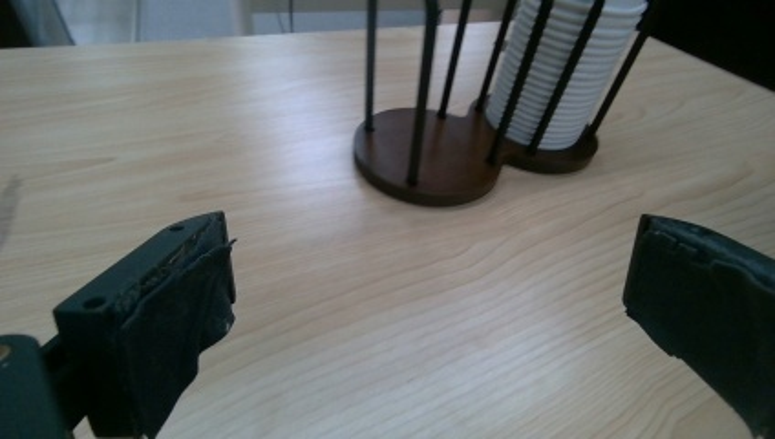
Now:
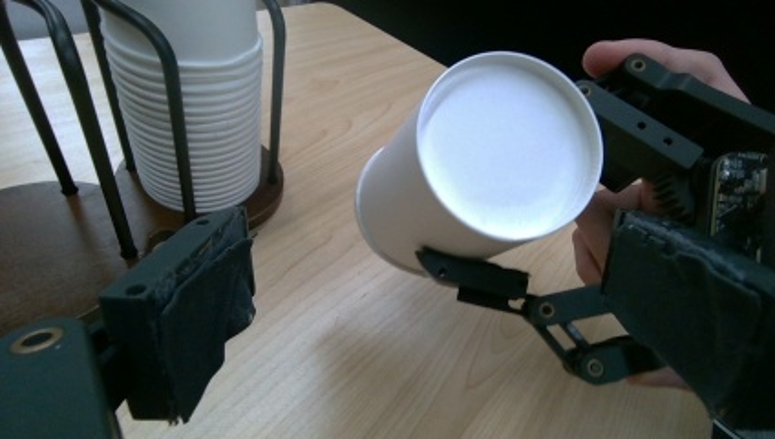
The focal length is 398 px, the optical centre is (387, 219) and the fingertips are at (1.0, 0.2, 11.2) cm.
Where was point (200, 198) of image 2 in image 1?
[544, 134]
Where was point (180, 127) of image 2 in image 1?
[571, 64]
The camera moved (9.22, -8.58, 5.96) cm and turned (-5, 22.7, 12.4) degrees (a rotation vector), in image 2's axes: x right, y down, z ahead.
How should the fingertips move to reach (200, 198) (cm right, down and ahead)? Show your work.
In image 1: (544, 134)
Lens distortion: small
Corrected for the turn = (544, 134) rotated by (5, -22.7, -12.4) degrees = (357, 89)
Disparity in x = 357 - 200 = 157 px
Pixels from centre = 357 - 387 = -30 px
Depth = (focal length · move right - pixels from centre · move ahead) / disparity = (398 · 9.22 - (-30) · 5.96) / 157 = (3669.56 - (-178.8)) / 157 = 3848.36 / 157 = 24.5 cm
Right of the camera = (x - centre x) · depth / focal length = (200 - 387) · 24.5 / 398 = -11.5 cm
Down from the camera = (y - centre y) · depth / focal length = (198 - 219) · 24.5 / 398 = -1.3 cm
From the fingertips = (right, down, depth) - fingertips = (-11.5, -1.3, 24.5) - (1.0, 0.2, 11.2) = (-12.5, -1.5, 13.3) cm
Would closing now pinch that exact spot? no
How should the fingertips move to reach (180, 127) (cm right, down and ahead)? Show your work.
In image 1: (571, 64)
Lens distortion: small
Corrected for the turn = (571, 64) rotated by (5, -22.7, -12.4) degrees = (368, 18)
Disparity in x = 368 - 180 = 188 px
Pixels from centre = 368 - 387 = -19 px
Depth = (focal length · move right - pixels from centre · move ahead) / disparity = (398 · 9.22 - (-19) · 5.96) / 188 = (3669.56 - (-113.24)) / 188 = 3782.8 / 188 = 20.1 cm
Right of the camera ≈ -10.6 cm
Down from the camera ≈ -4.7 cm
From the fingertips = (right, down, depth) - fingertips = (-10.6, -4.7, 20.1) - (1.0, 0.2, 11.2) = (-11.6, -4.9, 8.9) cm
Would closing now pinch that exact spot? no
